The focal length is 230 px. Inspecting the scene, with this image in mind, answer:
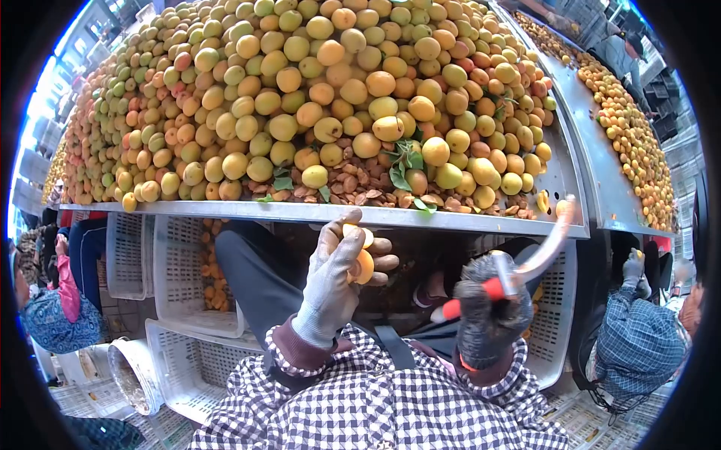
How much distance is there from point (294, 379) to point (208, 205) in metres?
0.314

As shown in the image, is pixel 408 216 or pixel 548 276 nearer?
pixel 408 216

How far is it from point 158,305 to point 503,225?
91.8 cm

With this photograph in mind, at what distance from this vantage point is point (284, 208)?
339mm

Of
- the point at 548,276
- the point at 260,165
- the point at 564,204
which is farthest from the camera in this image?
the point at 548,276

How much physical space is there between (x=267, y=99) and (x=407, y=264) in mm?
632

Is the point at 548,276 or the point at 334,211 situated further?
the point at 548,276

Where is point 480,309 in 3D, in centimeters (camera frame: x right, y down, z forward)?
(9.0, 6.0, 14.7)

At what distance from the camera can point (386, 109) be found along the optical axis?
33.0 cm

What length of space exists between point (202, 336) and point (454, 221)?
0.658 m

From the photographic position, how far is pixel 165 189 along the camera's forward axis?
0.337m

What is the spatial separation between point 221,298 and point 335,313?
711 millimetres

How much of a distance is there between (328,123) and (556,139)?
0.573m

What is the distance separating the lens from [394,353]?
11.89 inches

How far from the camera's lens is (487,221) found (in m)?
0.337

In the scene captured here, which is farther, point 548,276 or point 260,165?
point 548,276

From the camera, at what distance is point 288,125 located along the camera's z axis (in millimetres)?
320

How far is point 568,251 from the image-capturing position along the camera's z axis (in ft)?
1.735

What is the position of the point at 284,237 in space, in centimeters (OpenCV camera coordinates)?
(-27.1, 3.2, 80.0)

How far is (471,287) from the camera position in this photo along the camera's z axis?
0.474 ft

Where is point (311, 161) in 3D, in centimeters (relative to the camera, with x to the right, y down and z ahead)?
(-7.7, -10.7, 35.3)

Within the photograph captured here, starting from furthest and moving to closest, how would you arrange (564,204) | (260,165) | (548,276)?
(548,276), (564,204), (260,165)

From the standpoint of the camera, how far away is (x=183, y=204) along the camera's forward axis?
0.346m
